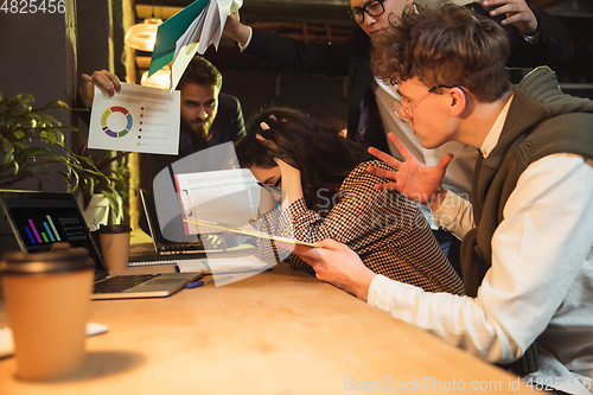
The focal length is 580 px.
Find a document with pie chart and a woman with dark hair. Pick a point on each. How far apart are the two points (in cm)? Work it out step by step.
Document with pie chart: pixel (135, 120), depth ≈ 183.7 cm
Woman with dark hair: pixel (338, 201), depth ≈ 174.7 cm
Offset across the image ≈ 68.6 cm
Depth offset = 183.7 - 174.7 = 9.0 cm
Distance = √(offset across the image² + depth offset²) = √(68.6² + 9.0²) = 69.2 cm
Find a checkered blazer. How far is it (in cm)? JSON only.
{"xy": [369, 231], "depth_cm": 160.9}
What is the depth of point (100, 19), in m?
2.398
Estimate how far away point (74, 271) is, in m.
0.786
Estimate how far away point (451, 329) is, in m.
1.105
